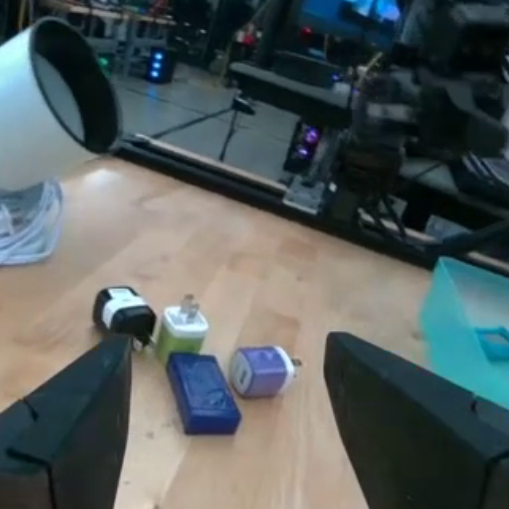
Operator: Measured only along the gripper's pointing direction, how far away from the fingertips is the small blue charger at (208, 408), in centimeters? Leave out the unit.
Robot: 17.3
Operator: In this wrist-cam shot, should you move up or down to point straight at the small blue charger at (208, 408)?
Robot: down
